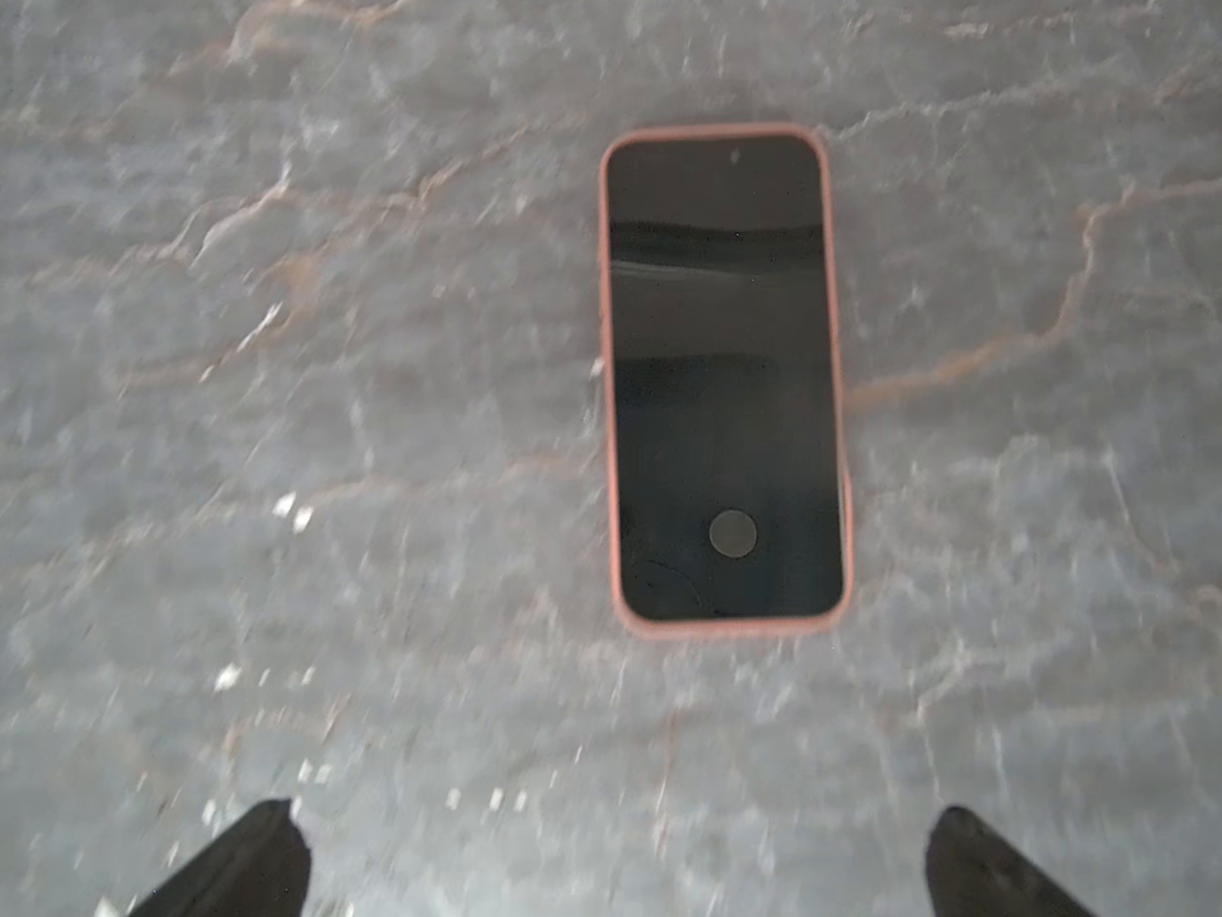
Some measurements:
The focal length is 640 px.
Need depth of the cased phone from the camera.
Answer: Roughly 20.8 cm.
What's the span of the cased phone along its longest direction?
Answer: Roughly 15.9 cm.
Does the cased phone fit in 20 cm of space side to side? Return a boolean.
Answer: True
